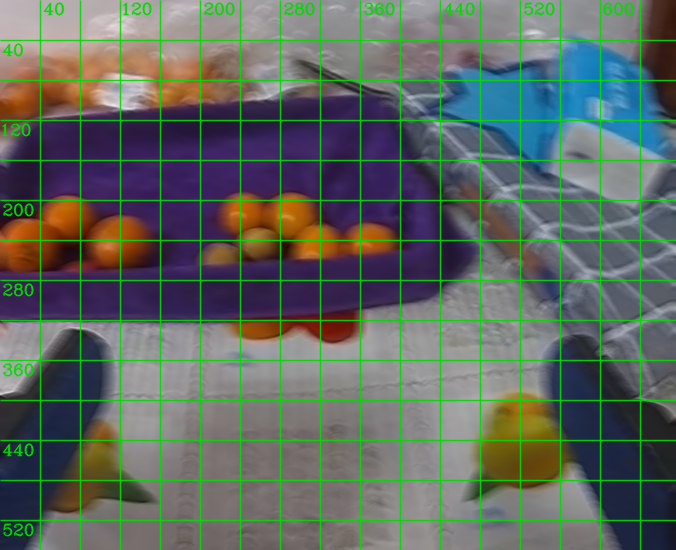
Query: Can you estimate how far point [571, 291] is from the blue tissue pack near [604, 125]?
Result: 5.4 in
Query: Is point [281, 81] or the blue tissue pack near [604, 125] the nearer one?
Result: The blue tissue pack near [604, 125]
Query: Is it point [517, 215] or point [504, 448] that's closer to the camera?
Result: Point [504, 448]
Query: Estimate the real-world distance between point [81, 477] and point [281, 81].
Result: 15.5 in
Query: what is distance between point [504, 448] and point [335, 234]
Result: 6.8 in
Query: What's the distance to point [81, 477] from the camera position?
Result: 11.0 in
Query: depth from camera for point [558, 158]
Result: 16.2 in
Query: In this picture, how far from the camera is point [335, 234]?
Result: 15.0 in
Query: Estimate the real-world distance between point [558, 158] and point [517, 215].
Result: 3.2 in
